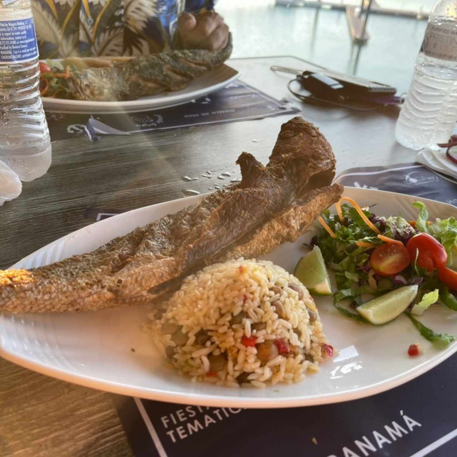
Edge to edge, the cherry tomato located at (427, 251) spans 0.9 in.
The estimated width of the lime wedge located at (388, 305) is 0.7 in.
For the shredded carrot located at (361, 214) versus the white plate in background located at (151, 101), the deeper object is the white plate in background.
